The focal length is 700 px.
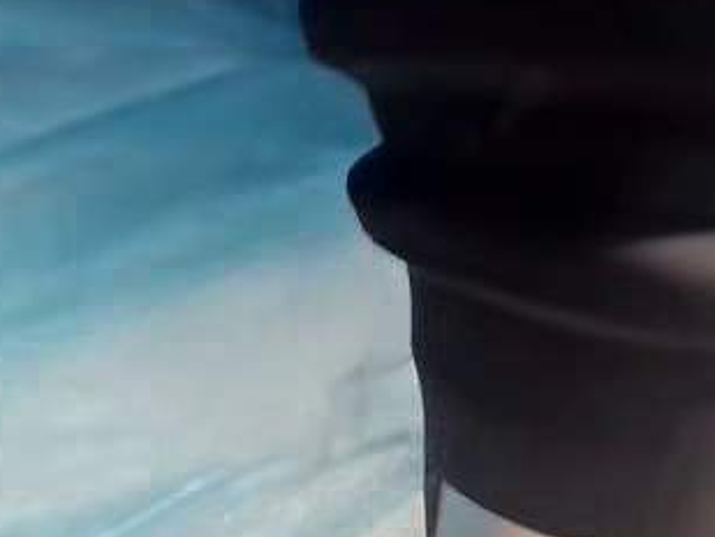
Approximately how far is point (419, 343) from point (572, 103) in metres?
0.031

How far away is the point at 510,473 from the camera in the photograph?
0.079m

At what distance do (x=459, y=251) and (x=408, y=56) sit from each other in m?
0.020

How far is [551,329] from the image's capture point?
0.230 ft

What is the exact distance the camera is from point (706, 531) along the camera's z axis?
7.7 centimetres

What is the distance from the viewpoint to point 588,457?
0.074 meters

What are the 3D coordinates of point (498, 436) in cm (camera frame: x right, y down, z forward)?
(1.6, 1.9, 7.8)

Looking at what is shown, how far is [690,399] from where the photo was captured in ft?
0.228

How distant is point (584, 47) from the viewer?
0.065 meters

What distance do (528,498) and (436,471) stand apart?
0.044 ft

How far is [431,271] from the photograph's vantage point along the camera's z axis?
0.076 meters

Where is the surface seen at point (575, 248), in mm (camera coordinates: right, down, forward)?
(20, -2, 66)

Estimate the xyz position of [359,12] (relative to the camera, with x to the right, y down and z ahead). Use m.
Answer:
(0.000, -0.026, 0.074)

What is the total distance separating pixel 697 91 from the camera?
6.3 cm

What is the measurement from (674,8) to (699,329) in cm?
2.8

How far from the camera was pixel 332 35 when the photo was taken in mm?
78
